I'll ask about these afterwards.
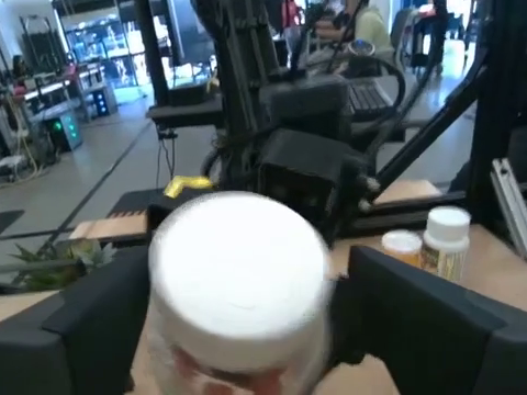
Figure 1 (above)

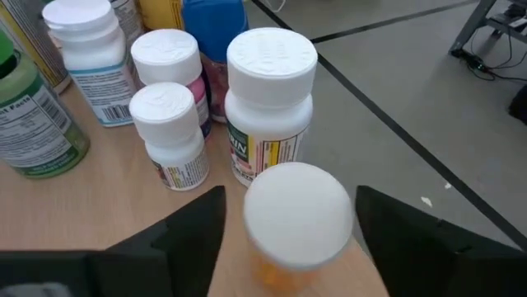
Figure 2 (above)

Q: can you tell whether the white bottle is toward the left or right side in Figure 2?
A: Left
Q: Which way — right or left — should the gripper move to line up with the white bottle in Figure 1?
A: Right
